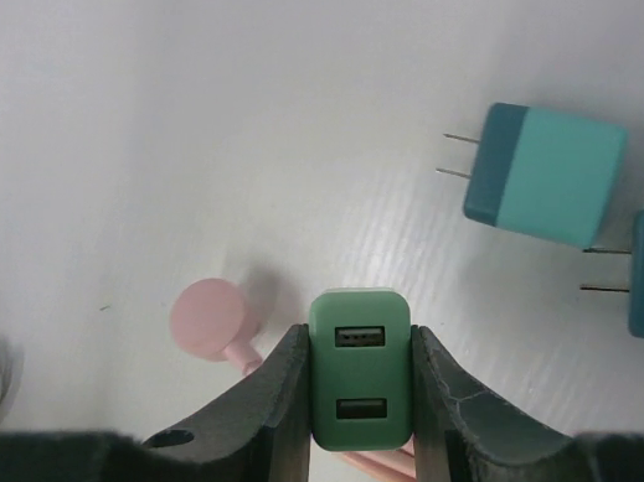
If someone denied that the pink socket strip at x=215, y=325 is nearer the camera than the teal USB plug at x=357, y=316, would they be right or wrong?
[1] wrong
[2] right
[2] right
With the camera turned upside down around its lens axis, which side of the teal USB plug would the pink socket strip be on, right or left?
[1] right
[2] left
[1] right
If this photo were mirrored left-to-right, would the teal USB plug then appear to the left of the pink socket strip?
[1] no
[2] yes
[2] yes
